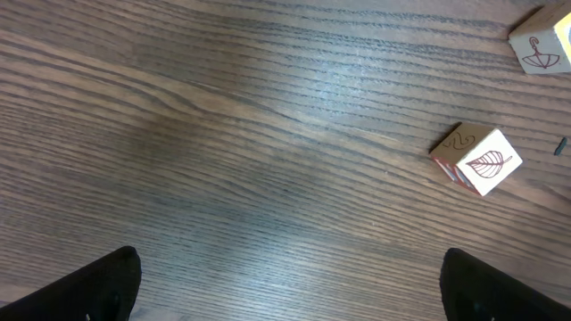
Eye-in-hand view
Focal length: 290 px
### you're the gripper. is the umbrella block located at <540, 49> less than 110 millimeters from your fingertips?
no

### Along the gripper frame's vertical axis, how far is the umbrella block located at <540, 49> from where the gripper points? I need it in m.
0.057 meters up

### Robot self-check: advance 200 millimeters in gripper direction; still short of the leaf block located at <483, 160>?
no

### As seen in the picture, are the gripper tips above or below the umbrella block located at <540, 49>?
below

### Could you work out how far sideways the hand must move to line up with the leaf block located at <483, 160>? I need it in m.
0.113 meters right

